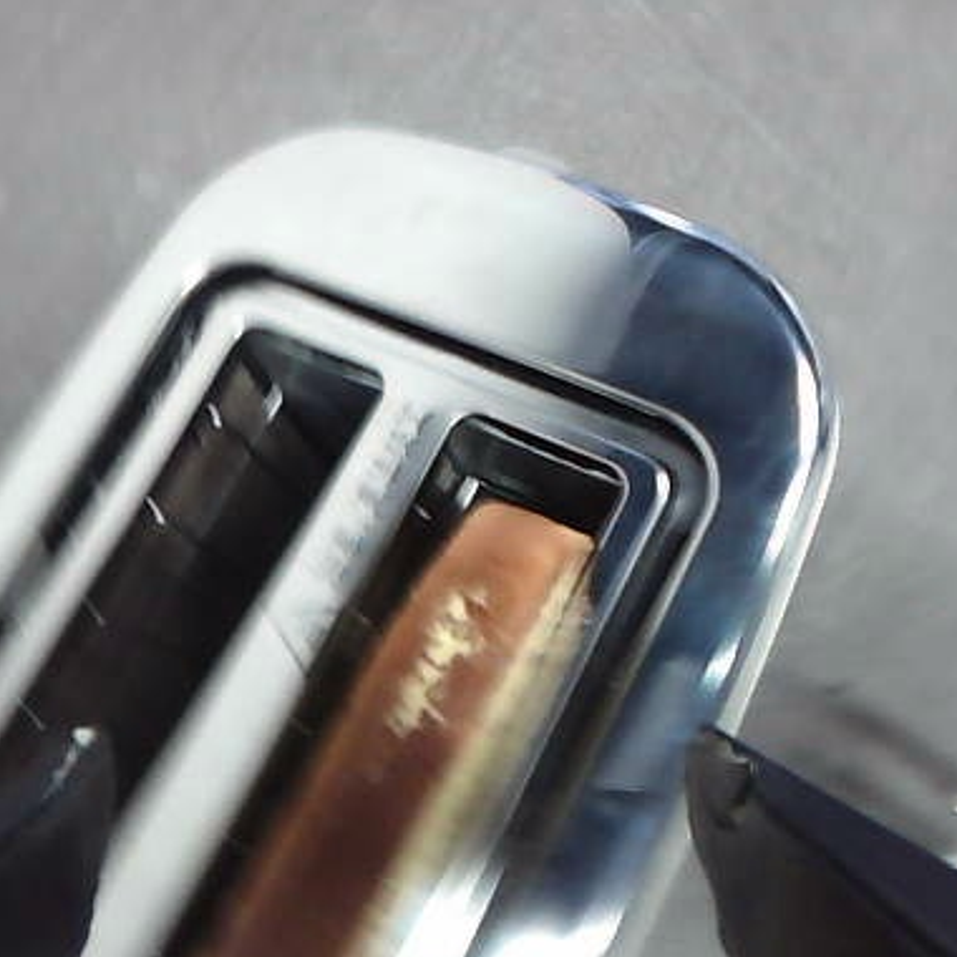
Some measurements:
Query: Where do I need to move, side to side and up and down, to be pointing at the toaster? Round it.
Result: Left by 0 centimetres, then up by 3 centimetres.
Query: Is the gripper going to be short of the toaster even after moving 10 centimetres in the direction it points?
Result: Yes.
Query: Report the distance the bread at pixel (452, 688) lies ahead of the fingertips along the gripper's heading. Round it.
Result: Roughly 3 centimetres.
